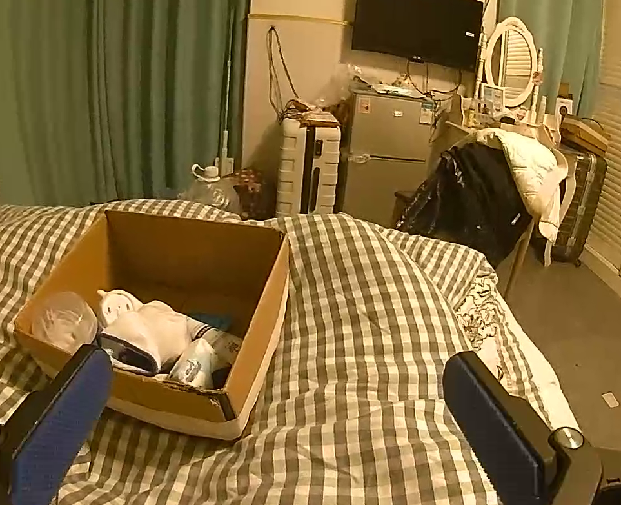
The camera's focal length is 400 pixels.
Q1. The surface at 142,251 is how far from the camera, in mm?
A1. 440 millimetres.

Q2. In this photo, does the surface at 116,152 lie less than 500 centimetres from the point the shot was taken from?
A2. Yes.

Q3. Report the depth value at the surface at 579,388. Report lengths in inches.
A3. 49.3 inches.

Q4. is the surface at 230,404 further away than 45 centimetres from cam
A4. No.

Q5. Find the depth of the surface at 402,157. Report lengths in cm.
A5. 187.3 centimetres.

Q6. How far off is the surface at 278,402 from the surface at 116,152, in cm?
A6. 222.3 centimetres.

